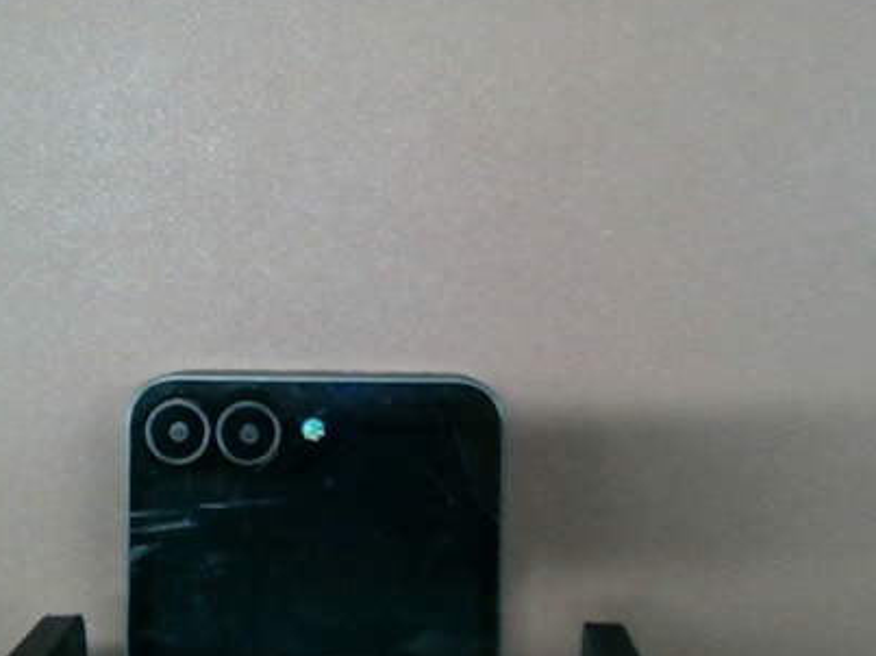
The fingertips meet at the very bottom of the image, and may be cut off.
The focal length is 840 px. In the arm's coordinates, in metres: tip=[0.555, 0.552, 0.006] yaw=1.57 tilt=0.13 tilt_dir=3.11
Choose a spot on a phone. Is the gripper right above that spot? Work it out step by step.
Phone: at (316, 633)
Spot straight below the gripper: (341, 643)
Gap right in the image ≈ -0.005 m
Gap up in the image ≈ 0.002 m
Image right, in the arm's axes = (cos(yaw), sin(yaw)) = (cos(1.57), sin(1.57)) = (0.001, 1.000)
Image up, in the arm's axes = (-sin(yaw), cos(yaw)) = (-1.000, 0.001)
Move = gap right × image right + gap up × image up = -0.005 × (0.001, 1.000) + 0.002 × (-1.000, 0.001) = (-0.002, -0.005) m
Goal = tip + move = (0.555, 0.552) + (-0.002, -0.005) = (0.553, 0.547) m
Distance to move = √((-0.002)² + (-0.005)²) = 0.005 m
Lined up (within 0.02 m)? 0.005 < 0.02, so yes
